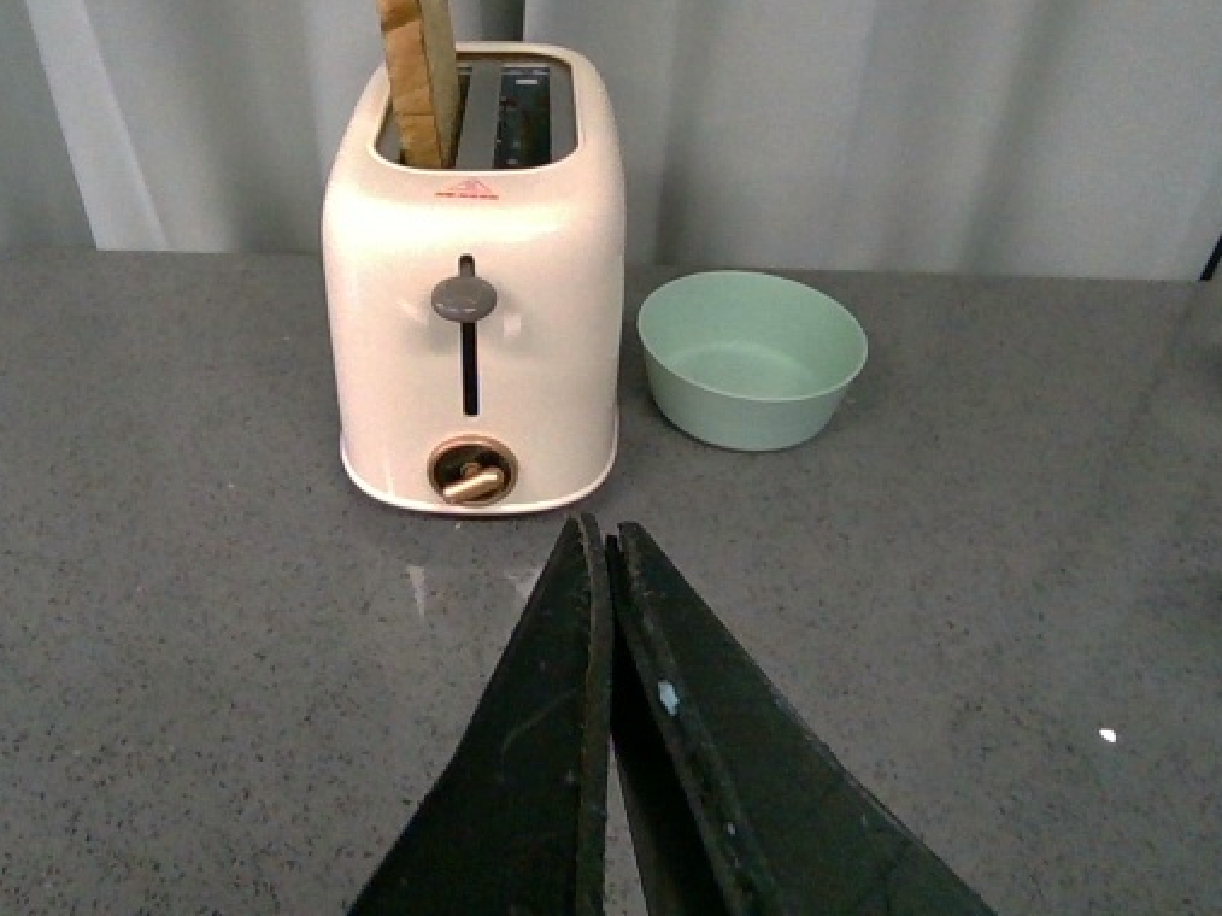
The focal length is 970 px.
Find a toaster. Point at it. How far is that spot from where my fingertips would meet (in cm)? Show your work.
Where the fingertips would meet: pixel (594, 553), depth ≈ 10.2 cm
Toaster: pixel (476, 271), depth ≈ 36.7 cm
Ahead = object depth - fingertip depth = 36.7 - 10.2 = 26.5 cm
Right of the fingertips ≈ -2.2 cm
Down from the fingertips ≈ -5.2 cm
Distance = √(ahead² + right² + down²) = √(26.5² + (-2.2)² + (-5.2)²) = 27.1 cm
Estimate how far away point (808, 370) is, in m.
0.543
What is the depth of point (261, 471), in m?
0.488
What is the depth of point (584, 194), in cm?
38.1
